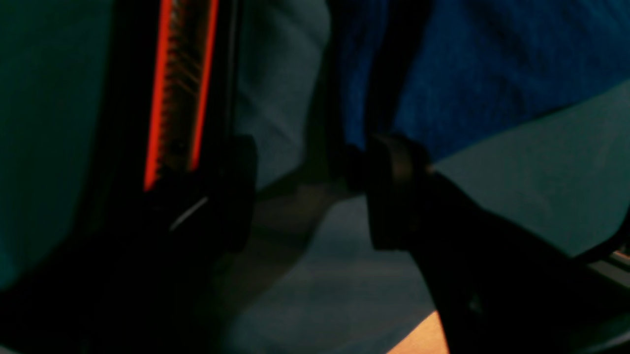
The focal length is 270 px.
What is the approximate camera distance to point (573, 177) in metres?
0.158

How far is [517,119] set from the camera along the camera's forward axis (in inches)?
5.39

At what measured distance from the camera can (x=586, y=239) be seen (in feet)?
0.568

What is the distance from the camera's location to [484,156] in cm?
14.0

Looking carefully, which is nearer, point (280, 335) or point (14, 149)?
point (14, 149)

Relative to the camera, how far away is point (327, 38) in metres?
0.110

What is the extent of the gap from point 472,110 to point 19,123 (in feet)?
0.613

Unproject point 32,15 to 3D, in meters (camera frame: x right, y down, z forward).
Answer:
(-0.097, -0.056, 0.088)

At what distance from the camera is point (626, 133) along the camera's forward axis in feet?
0.519

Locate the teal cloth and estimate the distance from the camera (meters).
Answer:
(542, 187), 0.154 meters

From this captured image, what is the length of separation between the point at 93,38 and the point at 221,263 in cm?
10.0

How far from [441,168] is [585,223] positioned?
11.9cm

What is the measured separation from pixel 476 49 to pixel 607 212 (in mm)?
151

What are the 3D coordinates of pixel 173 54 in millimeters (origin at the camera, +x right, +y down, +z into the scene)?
(-45, -39, 82)

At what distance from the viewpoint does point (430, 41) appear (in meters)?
0.117

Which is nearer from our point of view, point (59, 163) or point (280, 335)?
point (59, 163)

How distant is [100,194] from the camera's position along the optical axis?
10.5 cm
